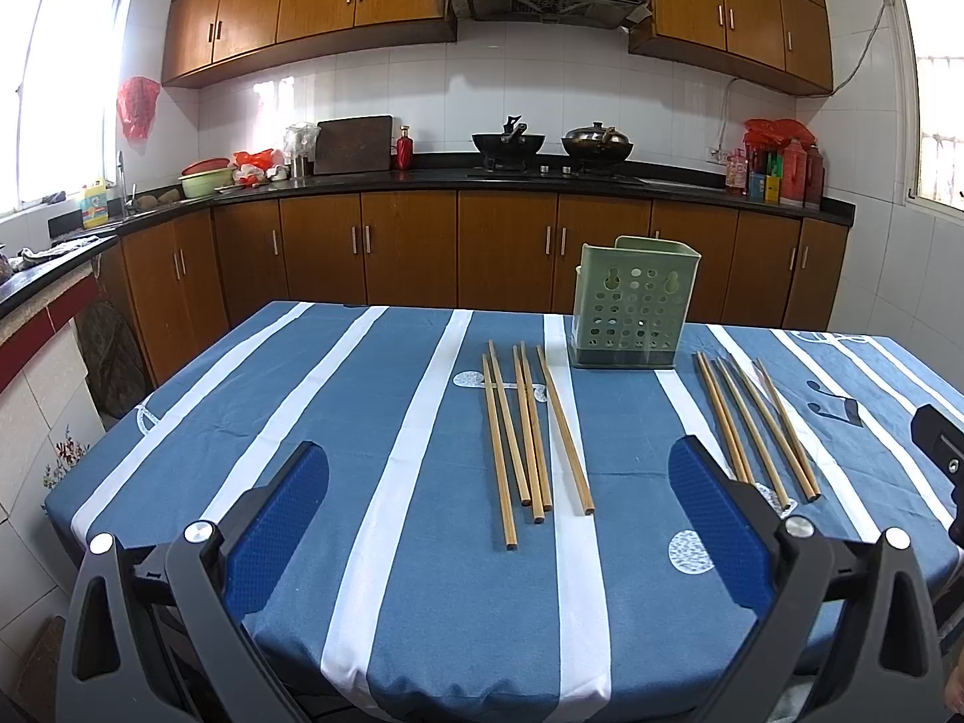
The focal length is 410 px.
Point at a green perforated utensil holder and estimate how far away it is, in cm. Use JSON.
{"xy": [635, 287], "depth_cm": 42.9}
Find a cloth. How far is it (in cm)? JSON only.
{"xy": [402, 600], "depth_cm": 19.7}
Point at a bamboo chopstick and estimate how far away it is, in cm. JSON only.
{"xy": [520, 380], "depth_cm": 43.1}
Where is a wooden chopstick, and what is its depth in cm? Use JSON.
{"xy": [553, 396], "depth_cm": 40.7}
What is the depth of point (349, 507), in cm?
26.2
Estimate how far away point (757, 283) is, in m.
1.620
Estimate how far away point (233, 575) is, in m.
0.058
